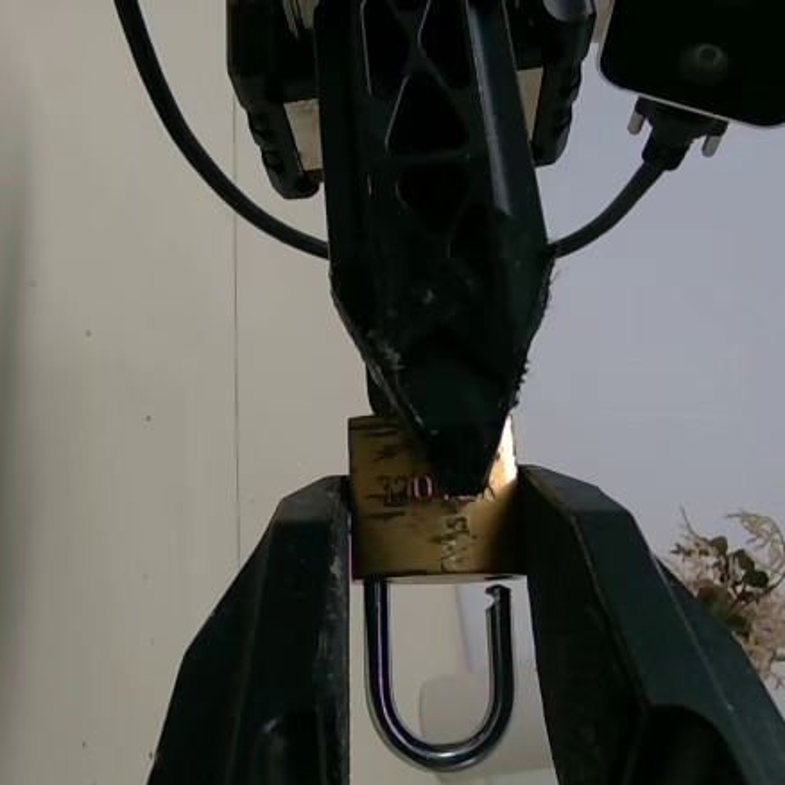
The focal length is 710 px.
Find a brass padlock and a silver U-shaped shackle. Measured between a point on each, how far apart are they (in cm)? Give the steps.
Brass padlock: at (414, 533), depth ≈ 9.3 cm
Silver U-shaped shackle: at (463, 753), depth ≈ 10.6 cm
Offset across the image ≈ 3.6 cm
Depth offset = 10.6 − 9.3 = 1.3 cm
Distance = √(offset across the image² + depth offset²) = √(3.6² + 1.3²) = 3.8 cm
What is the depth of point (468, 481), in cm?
9.0
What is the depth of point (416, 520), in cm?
9.3
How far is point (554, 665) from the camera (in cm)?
8.2
